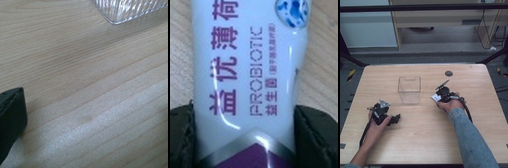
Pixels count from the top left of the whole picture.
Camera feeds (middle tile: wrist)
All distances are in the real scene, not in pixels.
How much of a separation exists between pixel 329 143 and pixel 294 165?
1.4 cm

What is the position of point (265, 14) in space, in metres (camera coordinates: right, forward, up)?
(0.003, 0.106, 0.023)

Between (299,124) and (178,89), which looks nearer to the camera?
(299,124)

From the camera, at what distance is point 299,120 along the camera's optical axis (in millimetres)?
87

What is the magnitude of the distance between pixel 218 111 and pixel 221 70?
0.013 m

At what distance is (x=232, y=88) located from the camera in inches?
3.41

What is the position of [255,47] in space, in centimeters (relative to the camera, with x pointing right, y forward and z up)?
(0.0, 10.2, 1.1)

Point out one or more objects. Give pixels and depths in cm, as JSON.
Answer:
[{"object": "toothpaste tube", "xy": [248, 82], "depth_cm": 9.4}]

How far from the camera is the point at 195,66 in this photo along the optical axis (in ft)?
0.300

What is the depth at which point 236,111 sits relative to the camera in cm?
8.3

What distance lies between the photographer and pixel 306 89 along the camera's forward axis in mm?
118

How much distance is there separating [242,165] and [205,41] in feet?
0.143

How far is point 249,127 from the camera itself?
0.082m

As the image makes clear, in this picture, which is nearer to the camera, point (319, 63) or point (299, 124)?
point (299, 124)

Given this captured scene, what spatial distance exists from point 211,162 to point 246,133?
0.012 m

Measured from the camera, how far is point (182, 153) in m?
0.069

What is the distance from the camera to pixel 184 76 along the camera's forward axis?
114 millimetres
